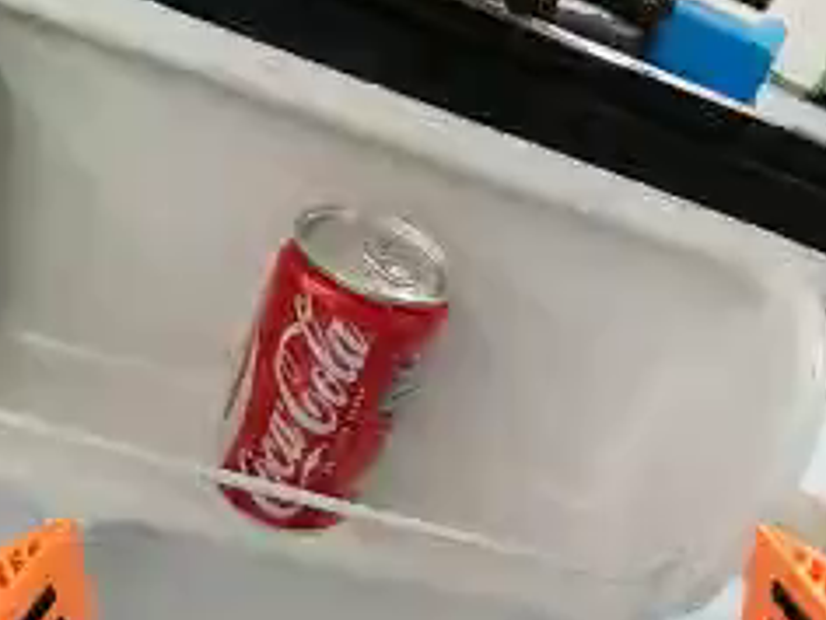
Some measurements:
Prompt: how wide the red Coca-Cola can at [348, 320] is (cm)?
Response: 5.2

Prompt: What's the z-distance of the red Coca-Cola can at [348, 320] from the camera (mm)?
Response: 243

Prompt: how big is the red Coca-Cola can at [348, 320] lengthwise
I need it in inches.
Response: 3.7

